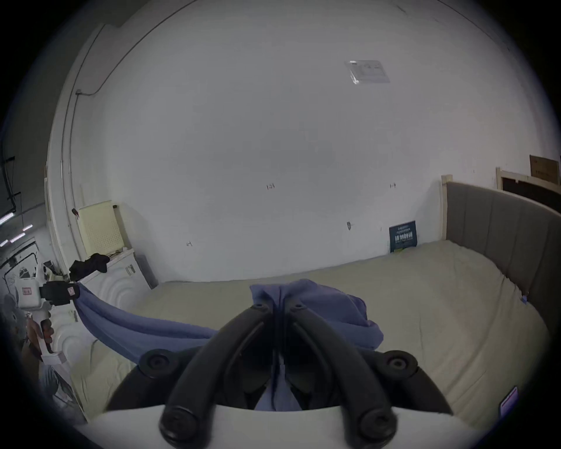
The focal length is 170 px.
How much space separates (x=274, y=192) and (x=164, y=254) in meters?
0.983

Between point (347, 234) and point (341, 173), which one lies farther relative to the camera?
point (347, 234)

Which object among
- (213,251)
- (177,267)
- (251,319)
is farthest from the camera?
(177,267)

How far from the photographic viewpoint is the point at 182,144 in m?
0.816

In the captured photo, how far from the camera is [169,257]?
42.04 inches

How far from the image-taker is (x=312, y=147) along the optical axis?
2.369 ft

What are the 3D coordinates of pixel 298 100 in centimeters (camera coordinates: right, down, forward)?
(8.5, -60.6, 66.3)

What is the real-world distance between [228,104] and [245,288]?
3.271 ft

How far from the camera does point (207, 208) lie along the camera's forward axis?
89.6 cm

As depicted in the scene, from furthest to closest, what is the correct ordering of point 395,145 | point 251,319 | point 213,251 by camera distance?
point 213,251 → point 395,145 → point 251,319

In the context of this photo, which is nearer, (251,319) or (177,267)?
(251,319)

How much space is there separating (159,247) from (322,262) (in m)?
1.187

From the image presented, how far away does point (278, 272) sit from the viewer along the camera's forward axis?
91.7 cm

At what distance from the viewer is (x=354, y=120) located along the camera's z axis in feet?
2.119

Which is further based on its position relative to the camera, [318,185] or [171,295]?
[171,295]

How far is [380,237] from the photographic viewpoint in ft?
2.553

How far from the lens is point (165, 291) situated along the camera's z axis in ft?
3.096

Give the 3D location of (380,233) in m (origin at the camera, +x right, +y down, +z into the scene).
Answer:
(0.526, 0.046, 0.773)

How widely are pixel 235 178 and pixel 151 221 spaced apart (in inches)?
31.39

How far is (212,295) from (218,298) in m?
0.060

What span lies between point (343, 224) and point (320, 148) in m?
0.384

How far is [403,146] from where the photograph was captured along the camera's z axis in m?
0.630

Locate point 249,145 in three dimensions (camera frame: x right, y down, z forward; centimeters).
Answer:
(-15.7, -39.9, 76.5)
